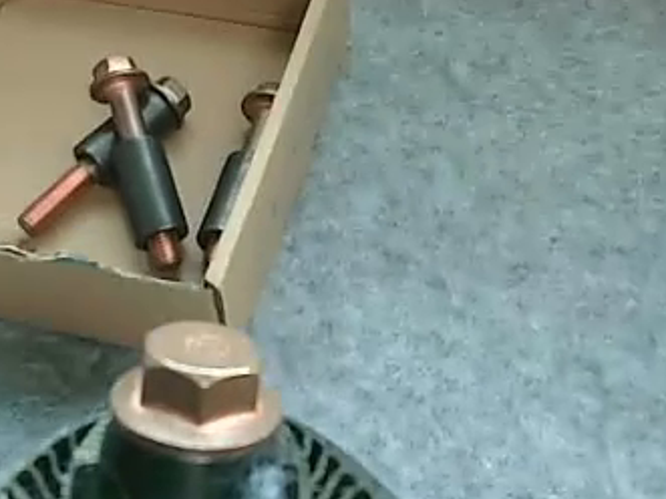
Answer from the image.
Operator: The spot at (75, 109) or the spot at (236, 409), farther from camera?
A) the spot at (75, 109)
B) the spot at (236, 409)
Robot: A) the spot at (75, 109)
Operator: In this picture, how far from the camera is the copper bolt at (182, 379)?
A) 4.1 inches
B) 7.5 inches
Robot: A) 4.1 inches
Operator: Next, the distance between the copper bolt at (182, 379) and the spot at (252, 87).
A) 9.6 inches
B) 56.0 inches
C) 17.3 inches
D) 31.1 inches
Robot: A) 9.6 inches
Operator: How far is the spot at (176, 308) from me, looking through this camera?
A) 14.2 inches
B) 21.2 inches
C) 9.6 inches
D) 6.4 inches
Robot: C) 9.6 inches
